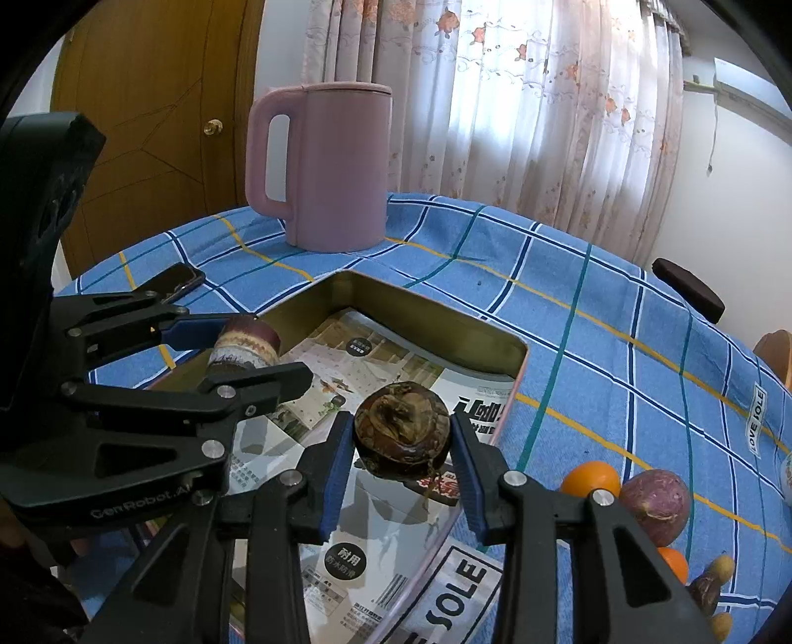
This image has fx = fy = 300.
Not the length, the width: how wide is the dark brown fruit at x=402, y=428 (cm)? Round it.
Looks like 3 cm.
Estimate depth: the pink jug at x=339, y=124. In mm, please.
267 mm from the camera.
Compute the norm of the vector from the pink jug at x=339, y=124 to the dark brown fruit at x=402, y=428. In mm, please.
Straight line: 321 mm.
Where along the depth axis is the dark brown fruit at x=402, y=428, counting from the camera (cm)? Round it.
Somewhere near 10 cm.
